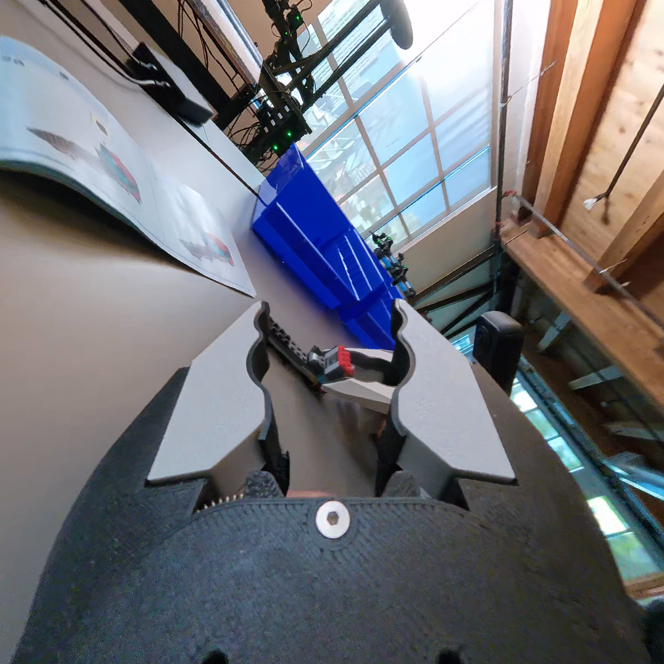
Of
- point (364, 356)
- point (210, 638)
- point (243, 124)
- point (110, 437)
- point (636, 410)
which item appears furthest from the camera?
point (636, 410)

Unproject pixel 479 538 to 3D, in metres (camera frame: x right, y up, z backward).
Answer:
(0.025, -0.035, -0.048)

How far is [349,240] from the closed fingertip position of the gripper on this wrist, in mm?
506

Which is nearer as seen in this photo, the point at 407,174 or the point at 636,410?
the point at 407,174

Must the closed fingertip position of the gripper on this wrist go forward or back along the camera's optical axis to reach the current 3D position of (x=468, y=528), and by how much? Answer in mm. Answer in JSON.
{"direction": "back", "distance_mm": 103}

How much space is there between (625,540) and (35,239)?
807.0 centimetres

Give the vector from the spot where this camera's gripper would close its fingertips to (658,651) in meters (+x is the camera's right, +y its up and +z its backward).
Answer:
(0.246, -0.256, -0.057)

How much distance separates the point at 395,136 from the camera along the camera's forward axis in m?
3.035

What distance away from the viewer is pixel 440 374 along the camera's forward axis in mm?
87

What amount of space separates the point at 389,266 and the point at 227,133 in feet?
5.593

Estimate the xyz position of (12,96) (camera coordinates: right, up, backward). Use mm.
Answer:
(-167, 123, -146)

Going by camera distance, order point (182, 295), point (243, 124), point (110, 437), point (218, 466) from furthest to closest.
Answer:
point (243, 124) → point (182, 295) → point (110, 437) → point (218, 466)

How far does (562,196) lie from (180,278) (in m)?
5.282

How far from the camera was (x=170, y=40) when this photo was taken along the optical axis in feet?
5.016

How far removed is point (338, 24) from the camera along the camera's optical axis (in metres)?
2.101

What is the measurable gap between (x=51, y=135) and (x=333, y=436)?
275 millimetres

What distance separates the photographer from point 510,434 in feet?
0.227

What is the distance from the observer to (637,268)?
3529 mm

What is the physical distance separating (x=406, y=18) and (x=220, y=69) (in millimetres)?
1279

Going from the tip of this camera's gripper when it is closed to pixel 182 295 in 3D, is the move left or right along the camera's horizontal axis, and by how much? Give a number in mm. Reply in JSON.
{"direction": "left", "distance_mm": 105}

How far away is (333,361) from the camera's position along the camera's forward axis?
0.266 metres

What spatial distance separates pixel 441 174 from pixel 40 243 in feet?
14.496

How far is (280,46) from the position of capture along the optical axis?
146.5 cm

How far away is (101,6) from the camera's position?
14.63 inches

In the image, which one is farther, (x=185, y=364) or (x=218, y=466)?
(x=185, y=364)

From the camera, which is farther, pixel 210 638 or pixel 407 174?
pixel 407 174

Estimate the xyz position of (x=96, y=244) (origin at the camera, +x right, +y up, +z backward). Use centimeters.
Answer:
(-13.4, 5.0, -15.8)
